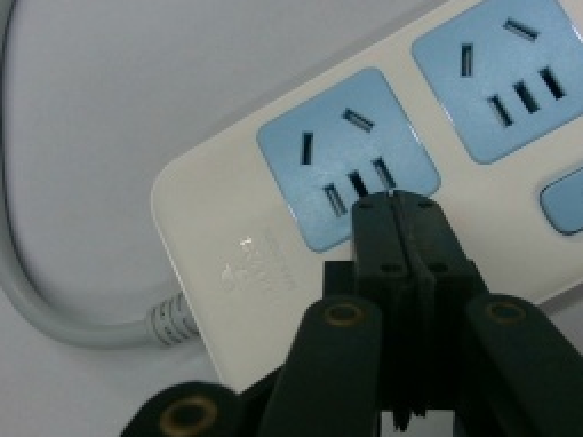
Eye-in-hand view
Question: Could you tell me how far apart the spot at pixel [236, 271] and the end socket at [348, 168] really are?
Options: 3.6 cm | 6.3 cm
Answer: 3.6 cm

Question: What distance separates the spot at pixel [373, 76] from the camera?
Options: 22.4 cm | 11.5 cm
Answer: 11.5 cm

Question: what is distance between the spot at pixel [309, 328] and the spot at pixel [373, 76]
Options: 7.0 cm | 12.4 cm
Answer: 7.0 cm

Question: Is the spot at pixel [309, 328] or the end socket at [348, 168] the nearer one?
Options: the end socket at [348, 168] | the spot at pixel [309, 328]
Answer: the spot at pixel [309, 328]

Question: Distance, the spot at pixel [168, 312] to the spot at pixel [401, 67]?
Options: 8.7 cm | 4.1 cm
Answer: 8.7 cm

